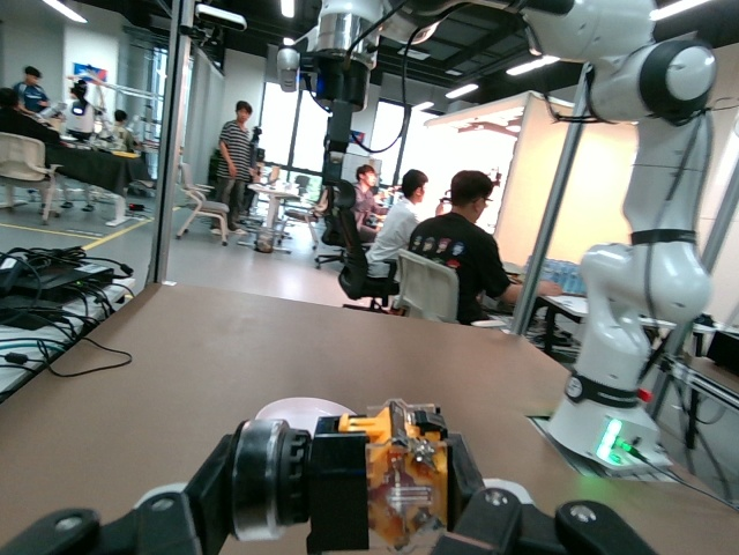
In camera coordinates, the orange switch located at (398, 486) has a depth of 13.0cm.
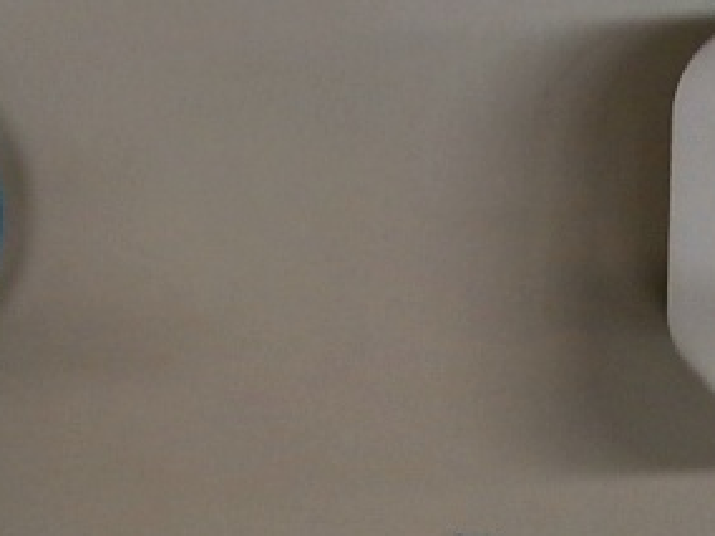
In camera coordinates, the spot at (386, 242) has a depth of 53.4cm.
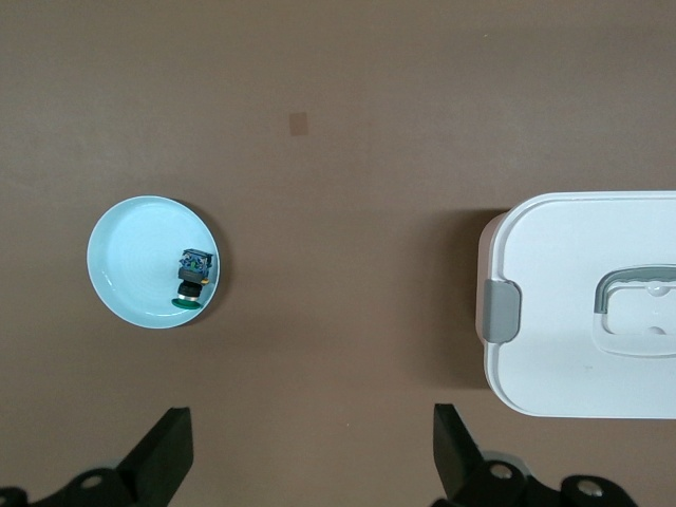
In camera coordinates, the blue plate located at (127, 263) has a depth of 57.8cm.
